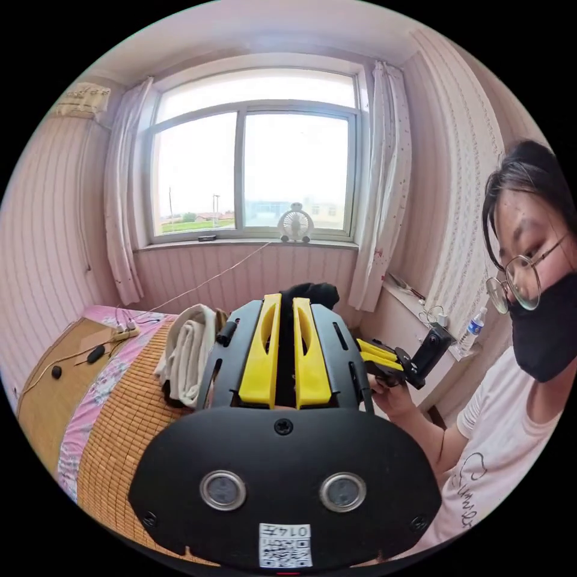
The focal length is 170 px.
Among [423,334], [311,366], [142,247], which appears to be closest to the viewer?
[311,366]

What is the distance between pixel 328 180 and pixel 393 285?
1163 millimetres

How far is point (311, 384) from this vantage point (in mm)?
66

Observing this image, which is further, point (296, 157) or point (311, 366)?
point (296, 157)

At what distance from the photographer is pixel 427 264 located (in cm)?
118.8

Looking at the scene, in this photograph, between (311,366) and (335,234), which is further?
(335,234)

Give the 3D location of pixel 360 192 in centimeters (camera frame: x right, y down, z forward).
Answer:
(67.6, -101.8, 139.9)

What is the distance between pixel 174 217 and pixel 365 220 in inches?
73.76

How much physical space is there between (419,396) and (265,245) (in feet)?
5.88

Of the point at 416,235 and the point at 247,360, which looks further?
the point at 416,235

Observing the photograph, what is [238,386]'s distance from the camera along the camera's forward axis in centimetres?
6.4

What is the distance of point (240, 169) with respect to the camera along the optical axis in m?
1.23

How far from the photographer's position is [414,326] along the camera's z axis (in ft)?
3.48

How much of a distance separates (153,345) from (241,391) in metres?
1.02

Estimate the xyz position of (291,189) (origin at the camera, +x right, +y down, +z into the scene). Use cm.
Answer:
(-0.3, -98.1, 137.8)

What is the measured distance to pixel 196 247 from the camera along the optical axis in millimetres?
1413

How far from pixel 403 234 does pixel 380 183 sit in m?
0.60

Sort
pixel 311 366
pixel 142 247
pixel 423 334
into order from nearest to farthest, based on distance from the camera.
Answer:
pixel 311 366
pixel 423 334
pixel 142 247

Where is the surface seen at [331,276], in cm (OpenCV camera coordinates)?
(39.9, -19.5, 165.6)

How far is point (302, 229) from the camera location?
4.544 feet

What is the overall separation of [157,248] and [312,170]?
169.0cm

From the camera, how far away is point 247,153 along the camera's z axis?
1179mm

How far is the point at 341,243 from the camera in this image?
152.6 cm
